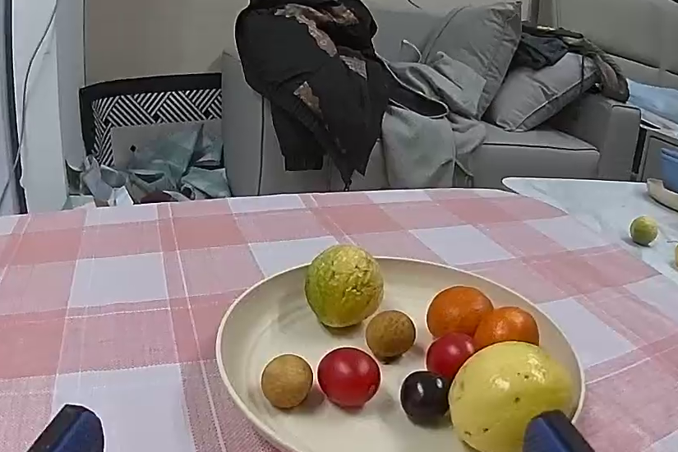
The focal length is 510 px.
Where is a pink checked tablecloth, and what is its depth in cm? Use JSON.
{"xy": [162, 275], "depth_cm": 42.8}
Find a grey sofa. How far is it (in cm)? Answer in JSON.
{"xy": [532, 144], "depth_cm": 167.6}
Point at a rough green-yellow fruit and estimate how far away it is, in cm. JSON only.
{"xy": [344, 285], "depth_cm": 33.8}
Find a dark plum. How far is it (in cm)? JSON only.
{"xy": [425, 396], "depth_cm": 27.2}
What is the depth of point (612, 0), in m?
2.287
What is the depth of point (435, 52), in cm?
189.6
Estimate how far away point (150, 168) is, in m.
2.040
